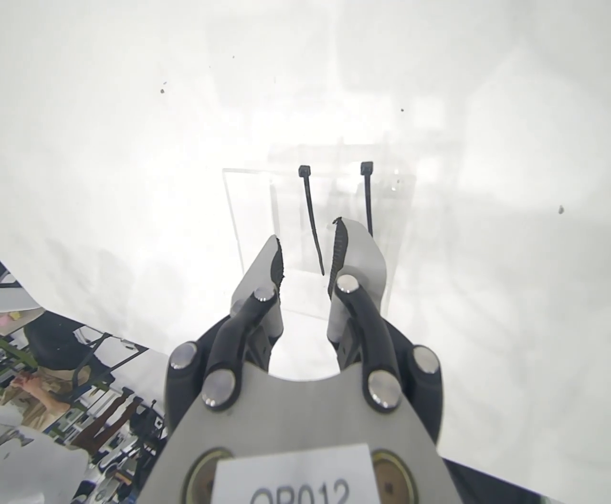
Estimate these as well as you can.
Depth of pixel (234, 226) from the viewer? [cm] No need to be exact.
roughly 18 cm
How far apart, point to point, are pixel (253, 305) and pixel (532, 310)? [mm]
roughly 169 mm
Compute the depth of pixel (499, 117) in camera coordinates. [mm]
roughly 97 mm
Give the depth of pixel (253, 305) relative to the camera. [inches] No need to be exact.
roughly 3 in
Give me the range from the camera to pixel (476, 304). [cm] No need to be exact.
roughly 14 cm
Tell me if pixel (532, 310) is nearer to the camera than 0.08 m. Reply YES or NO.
NO
